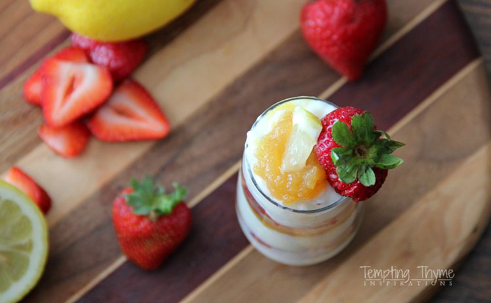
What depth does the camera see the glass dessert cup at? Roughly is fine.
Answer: Depth: 39 centimetres.
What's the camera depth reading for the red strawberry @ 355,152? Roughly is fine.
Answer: It's about 35 centimetres away.
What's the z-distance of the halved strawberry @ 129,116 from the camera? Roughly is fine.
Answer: It's 46 centimetres away.
